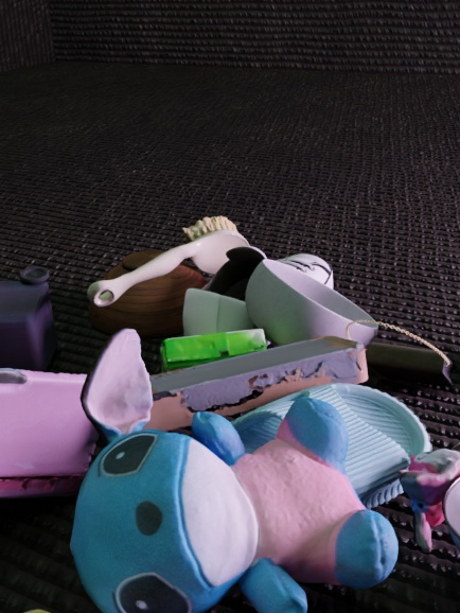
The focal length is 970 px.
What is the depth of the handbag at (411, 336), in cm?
84.2
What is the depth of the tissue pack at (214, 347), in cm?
91.6
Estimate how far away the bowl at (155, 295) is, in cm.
110.4
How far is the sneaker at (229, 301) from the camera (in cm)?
105.5
